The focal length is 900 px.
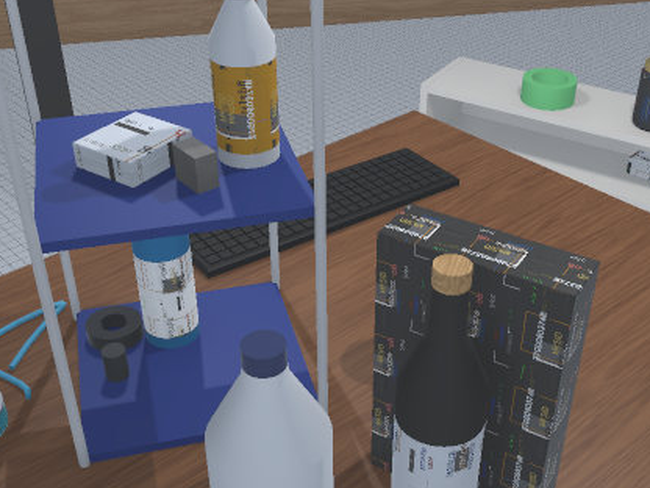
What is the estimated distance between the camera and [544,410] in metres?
0.741

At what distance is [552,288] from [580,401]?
342mm

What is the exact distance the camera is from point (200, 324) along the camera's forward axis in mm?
1082

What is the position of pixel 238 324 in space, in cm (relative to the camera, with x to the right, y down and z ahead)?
(-10.4, 9.7, 108.1)

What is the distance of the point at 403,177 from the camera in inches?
54.10

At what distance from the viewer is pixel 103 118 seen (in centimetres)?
97.4

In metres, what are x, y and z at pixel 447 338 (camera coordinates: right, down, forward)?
(0.094, 0.072, 0.684)

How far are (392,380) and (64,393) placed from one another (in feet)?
1.011

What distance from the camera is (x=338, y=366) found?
1.029 m

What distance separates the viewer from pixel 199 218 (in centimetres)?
79.9

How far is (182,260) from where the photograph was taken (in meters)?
0.992

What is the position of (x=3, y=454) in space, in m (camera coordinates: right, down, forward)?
(-0.327, 0.214, 0.921)

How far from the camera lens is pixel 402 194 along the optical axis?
133.4 centimetres

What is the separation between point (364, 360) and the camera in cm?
103.8
